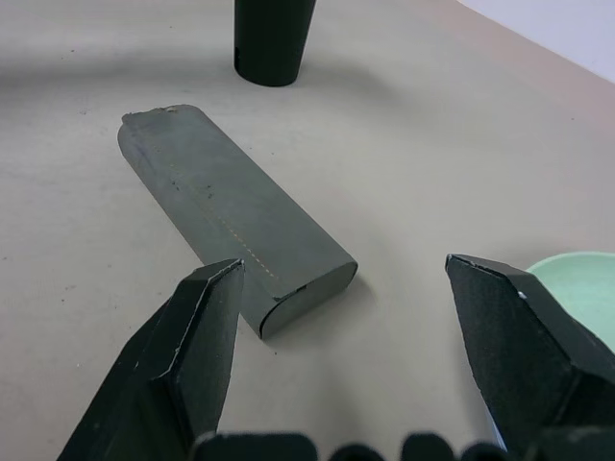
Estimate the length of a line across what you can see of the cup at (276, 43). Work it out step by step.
Actual size ≈ 5.5 cm
Edge pixels: (233, 43), (305, 43)
Apparent size = 305 − 233 = 72 px
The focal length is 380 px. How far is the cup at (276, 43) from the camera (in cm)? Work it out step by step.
Depth = focal length × actual size ÷ apparent size = 380 × 5.5 ÷ 72 = 29.0 cm
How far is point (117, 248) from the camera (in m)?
0.180
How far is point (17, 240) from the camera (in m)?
0.169
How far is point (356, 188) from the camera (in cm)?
24.2
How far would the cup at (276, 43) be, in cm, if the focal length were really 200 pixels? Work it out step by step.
Depth = focal length × actual size ÷ apparent size = 200 × 5.5 ÷ 72 = 15.3 cm
